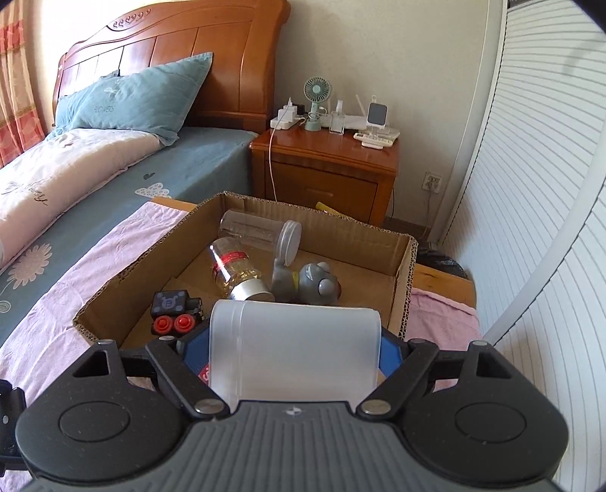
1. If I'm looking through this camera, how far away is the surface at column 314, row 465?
4.0 cm
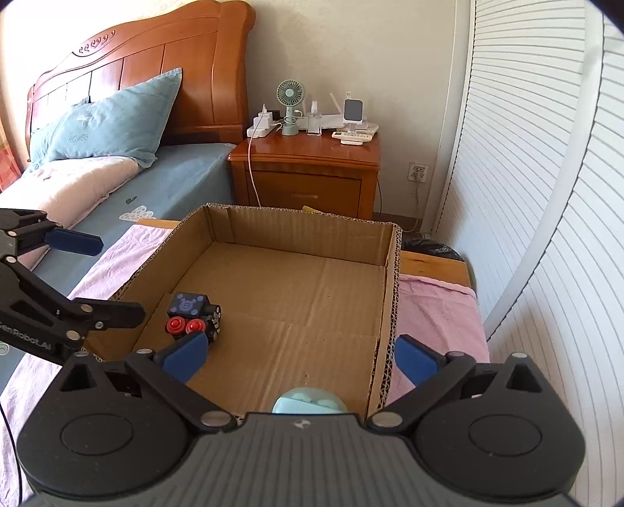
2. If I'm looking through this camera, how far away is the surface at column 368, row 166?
80.0 cm
